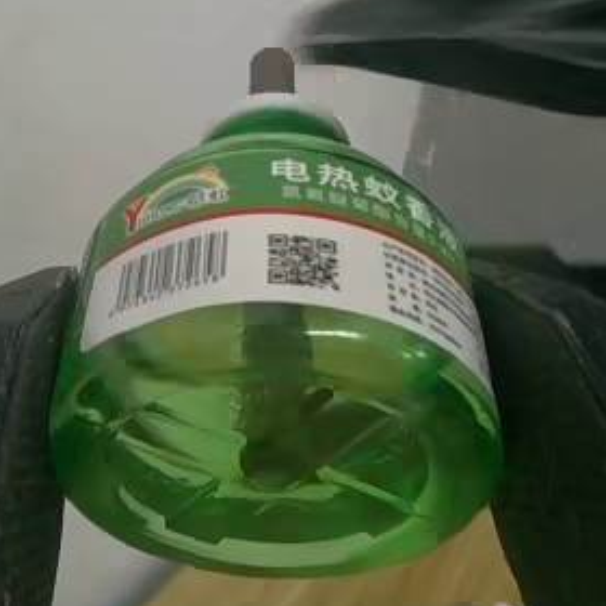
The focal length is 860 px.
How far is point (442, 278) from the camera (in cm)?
8.0
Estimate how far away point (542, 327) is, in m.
0.075
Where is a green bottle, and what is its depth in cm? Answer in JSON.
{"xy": [280, 351], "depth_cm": 7.0}
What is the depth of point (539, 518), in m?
0.075
